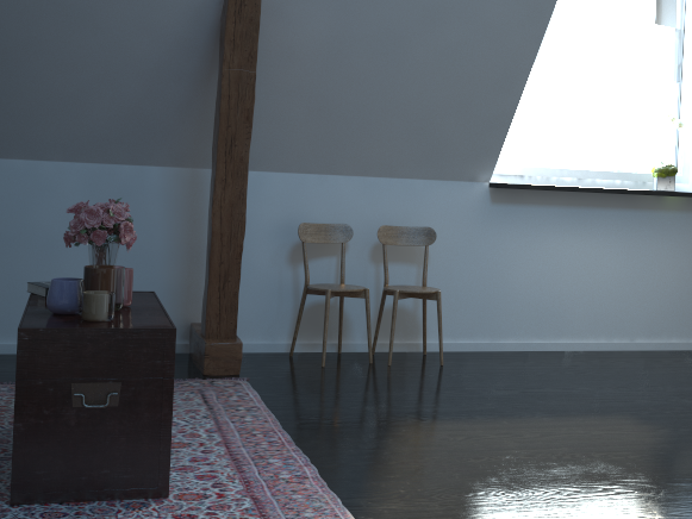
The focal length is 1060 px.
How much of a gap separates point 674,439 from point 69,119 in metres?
3.13

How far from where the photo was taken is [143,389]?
308 centimetres

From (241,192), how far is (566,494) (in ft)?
7.46

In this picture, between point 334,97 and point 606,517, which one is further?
point 334,97

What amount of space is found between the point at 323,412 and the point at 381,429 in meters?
0.34

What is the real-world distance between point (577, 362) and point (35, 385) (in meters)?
3.41

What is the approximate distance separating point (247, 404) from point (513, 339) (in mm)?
2116

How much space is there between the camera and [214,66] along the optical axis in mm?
5043

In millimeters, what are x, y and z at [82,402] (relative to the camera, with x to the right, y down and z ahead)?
(-725, 395, 3031)

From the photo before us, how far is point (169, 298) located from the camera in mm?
5514

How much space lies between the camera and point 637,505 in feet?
10.4

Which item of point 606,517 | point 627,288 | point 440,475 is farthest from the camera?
point 627,288

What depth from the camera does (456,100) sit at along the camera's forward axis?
5412 millimetres

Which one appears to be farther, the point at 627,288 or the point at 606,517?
the point at 627,288

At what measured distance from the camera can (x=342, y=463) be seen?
3.54m

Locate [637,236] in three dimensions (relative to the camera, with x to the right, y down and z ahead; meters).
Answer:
(1.72, -0.13, 6.13)

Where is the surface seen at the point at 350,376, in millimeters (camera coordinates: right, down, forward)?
(26, 553, 5060)

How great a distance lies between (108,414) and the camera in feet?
10.1

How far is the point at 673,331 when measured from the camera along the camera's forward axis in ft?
20.5

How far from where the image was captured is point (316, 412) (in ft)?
14.1

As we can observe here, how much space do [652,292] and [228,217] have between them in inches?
106

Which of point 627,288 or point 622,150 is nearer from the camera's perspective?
point 627,288

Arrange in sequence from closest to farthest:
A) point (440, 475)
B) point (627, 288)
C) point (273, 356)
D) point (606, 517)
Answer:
point (606, 517)
point (440, 475)
point (273, 356)
point (627, 288)
